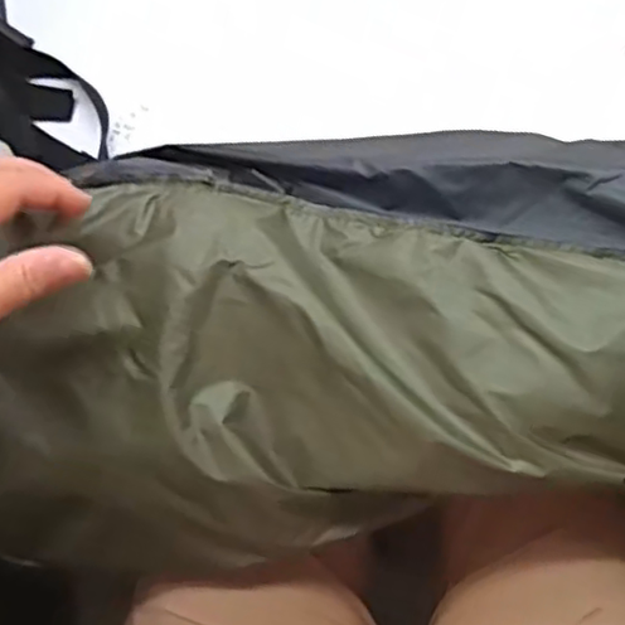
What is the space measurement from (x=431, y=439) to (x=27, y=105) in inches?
13.97

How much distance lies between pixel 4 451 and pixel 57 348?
2.69 inches

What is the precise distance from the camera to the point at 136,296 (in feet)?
1.375

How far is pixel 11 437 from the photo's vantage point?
432 mm

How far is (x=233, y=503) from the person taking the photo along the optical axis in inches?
16.73

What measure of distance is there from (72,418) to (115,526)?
0.078m

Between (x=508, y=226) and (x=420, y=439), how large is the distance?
0.440ft

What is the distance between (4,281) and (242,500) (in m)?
0.168

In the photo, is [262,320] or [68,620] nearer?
[262,320]

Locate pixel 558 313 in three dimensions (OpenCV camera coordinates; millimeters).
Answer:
(132, 0, 379)

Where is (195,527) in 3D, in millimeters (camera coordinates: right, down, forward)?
(-67, 128, 444)

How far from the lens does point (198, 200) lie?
0.431m

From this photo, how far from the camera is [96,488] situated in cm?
43.1

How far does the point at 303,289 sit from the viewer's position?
409 millimetres

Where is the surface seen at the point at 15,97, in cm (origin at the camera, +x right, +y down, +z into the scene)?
(-19.0, -13.9, 54.0)

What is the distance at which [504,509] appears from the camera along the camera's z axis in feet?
1.649

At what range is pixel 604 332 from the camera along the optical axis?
0.369 m

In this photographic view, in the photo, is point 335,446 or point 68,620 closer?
point 335,446

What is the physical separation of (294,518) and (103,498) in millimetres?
107

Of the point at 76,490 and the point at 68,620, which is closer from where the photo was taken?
the point at 76,490

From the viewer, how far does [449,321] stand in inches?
15.52
